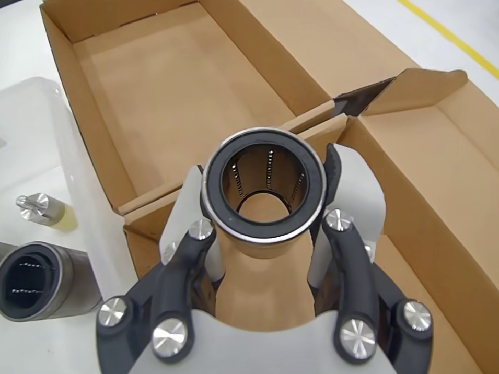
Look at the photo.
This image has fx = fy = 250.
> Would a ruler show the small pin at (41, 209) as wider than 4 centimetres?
nope
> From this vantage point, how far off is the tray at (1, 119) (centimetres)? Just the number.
20.0
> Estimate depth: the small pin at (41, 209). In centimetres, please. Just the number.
20.2
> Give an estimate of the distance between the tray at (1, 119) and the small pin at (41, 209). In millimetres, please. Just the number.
86
